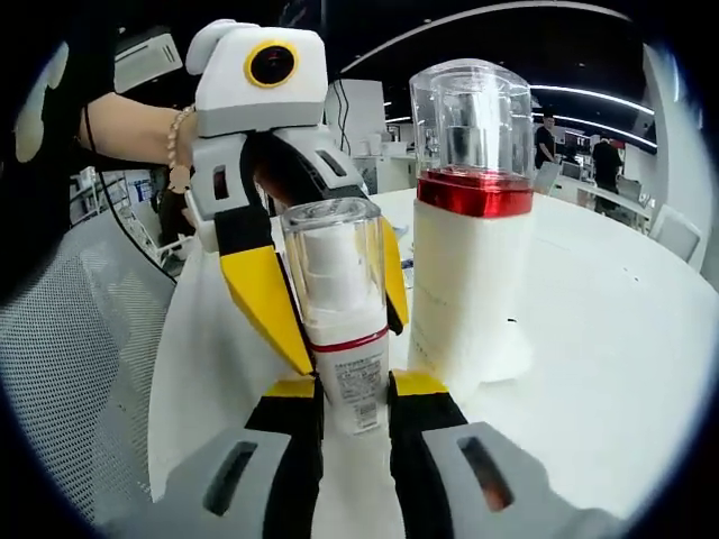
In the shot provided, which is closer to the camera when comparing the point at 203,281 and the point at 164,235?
the point at 203,281

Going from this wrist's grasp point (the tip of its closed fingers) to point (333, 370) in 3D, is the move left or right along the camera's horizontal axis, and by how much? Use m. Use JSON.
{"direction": "left", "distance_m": 0.019}

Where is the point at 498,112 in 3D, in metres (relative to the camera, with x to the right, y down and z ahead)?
(0.045, -0.050, 0.053)

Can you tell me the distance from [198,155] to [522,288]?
309 millimetres

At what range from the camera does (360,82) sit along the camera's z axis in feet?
12.332

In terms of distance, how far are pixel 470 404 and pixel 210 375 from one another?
19.6 centimetres

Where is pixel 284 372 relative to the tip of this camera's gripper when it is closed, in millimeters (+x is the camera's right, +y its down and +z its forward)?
(-65, 22, 34)

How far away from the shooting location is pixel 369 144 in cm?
369.1

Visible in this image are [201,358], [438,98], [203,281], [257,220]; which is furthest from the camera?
[203,281]

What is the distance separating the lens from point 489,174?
60mm

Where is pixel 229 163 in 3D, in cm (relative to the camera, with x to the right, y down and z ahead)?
(-6.2, -5.2, 9.6)

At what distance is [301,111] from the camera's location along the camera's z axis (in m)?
0.113

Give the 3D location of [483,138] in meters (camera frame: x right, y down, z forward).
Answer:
(0.039, -0.041, 0.058)

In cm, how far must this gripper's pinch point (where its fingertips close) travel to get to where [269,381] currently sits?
8.5

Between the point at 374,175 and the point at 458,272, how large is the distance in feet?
13.501

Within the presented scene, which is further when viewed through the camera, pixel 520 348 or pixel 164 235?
pixel 164 235

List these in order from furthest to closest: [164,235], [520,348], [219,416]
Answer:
[164,235]
[520,348]
[219,416]

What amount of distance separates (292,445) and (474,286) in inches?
3.02

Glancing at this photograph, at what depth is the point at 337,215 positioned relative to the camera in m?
0.062

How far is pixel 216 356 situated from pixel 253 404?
0.227 ft

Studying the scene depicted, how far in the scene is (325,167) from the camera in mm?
114

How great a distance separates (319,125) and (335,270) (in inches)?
4.52

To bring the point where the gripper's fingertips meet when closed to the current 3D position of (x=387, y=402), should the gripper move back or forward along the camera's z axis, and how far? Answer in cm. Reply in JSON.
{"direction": "back", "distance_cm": 3.2}

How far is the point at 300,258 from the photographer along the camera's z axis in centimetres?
6.3

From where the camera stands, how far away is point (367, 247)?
0.066 meters

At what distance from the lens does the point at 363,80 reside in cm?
376.5

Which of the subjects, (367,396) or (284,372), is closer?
(367,396)
